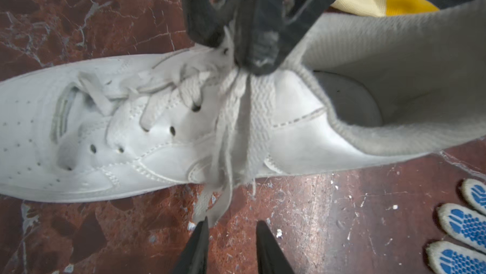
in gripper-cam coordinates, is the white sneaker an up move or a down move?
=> up
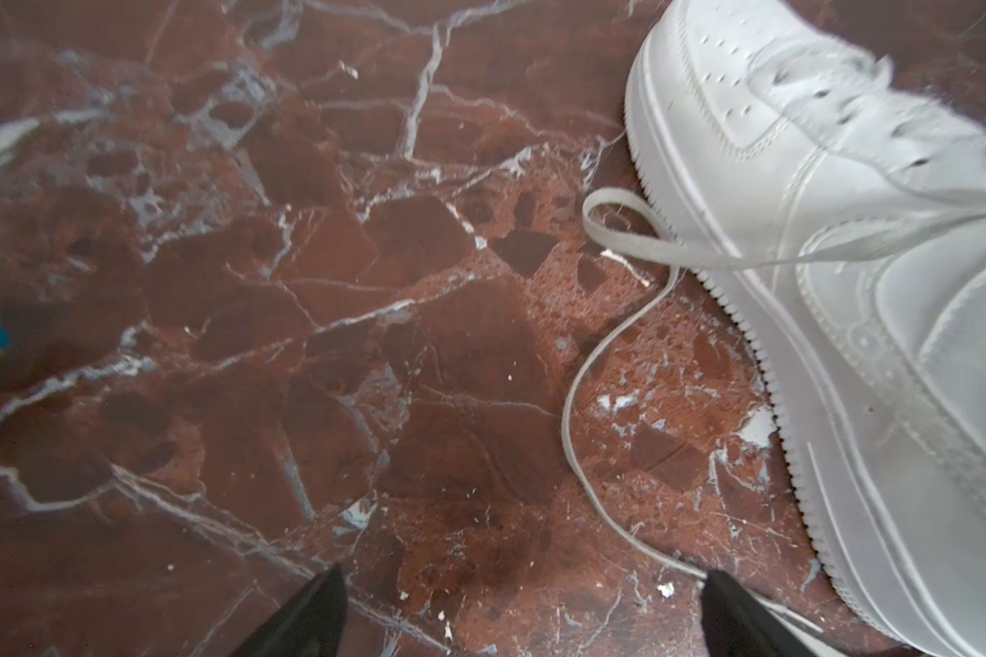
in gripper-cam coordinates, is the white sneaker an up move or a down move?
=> up
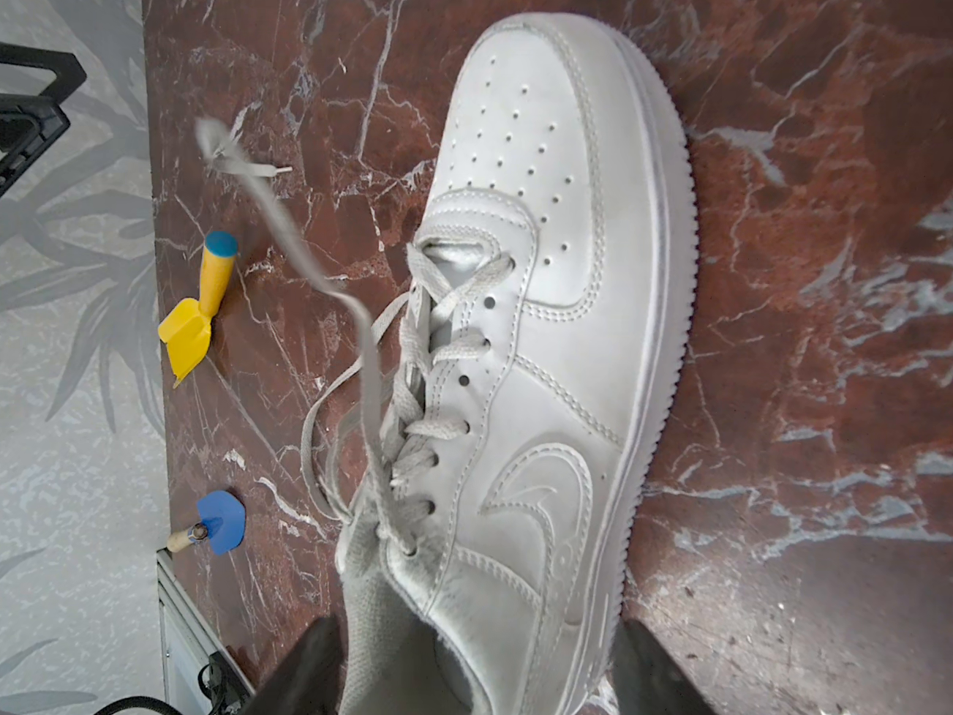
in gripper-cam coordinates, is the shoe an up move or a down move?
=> up
